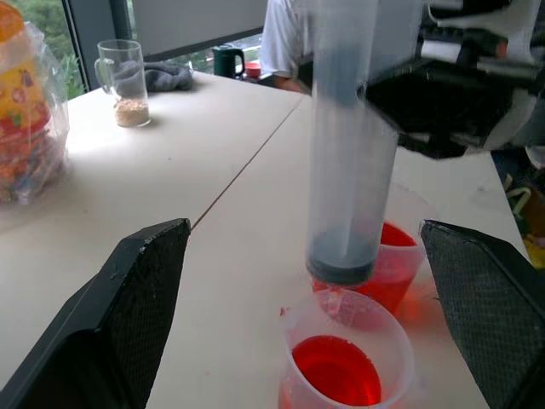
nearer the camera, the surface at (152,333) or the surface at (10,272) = surface at (152,333)
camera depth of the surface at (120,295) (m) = 0.062
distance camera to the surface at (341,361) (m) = 0.233
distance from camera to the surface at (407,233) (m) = 0.297
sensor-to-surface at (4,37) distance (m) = 0.342
